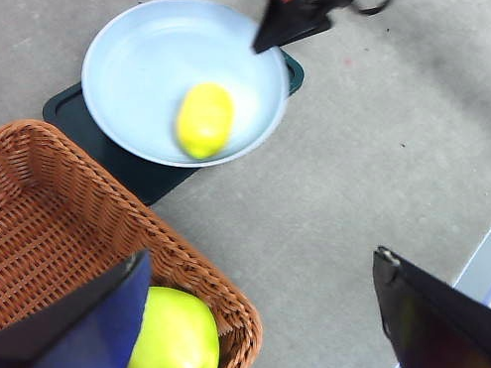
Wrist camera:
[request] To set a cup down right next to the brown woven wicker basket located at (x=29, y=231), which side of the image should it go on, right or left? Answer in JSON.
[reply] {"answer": "left"}
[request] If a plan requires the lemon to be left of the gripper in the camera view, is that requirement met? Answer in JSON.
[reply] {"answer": "yes"}
